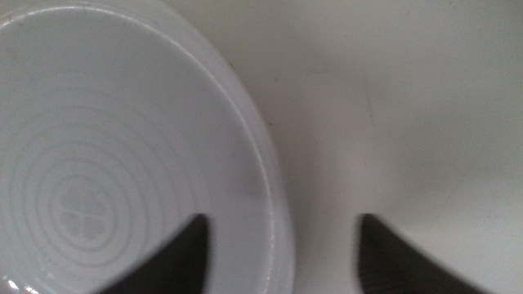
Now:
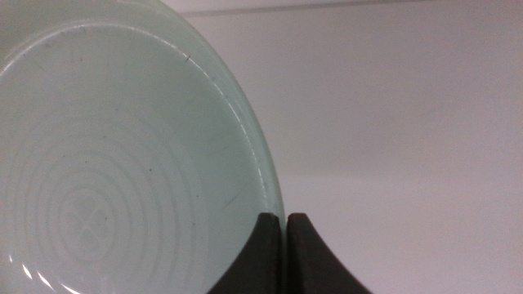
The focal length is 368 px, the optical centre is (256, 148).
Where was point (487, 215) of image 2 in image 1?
out of view
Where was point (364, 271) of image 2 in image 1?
out of view
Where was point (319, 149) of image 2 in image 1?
out of view
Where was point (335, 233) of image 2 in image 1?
out of view
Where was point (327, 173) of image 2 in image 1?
out of view
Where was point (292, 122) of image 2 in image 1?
out of view
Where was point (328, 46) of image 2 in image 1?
out of view
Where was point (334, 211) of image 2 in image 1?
out of view
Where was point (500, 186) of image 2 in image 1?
out of view
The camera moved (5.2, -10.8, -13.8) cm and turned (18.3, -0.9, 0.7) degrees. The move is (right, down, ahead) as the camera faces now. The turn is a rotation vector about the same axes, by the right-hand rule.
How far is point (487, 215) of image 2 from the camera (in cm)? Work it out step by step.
Match in image 1: out of view, so can't triangulate
Depth by eye ≈ 23.6 cm
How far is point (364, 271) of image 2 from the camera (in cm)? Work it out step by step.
Match in image 1: out of view, so can't triangulate
Depth by eye ≈ 24.8 cm
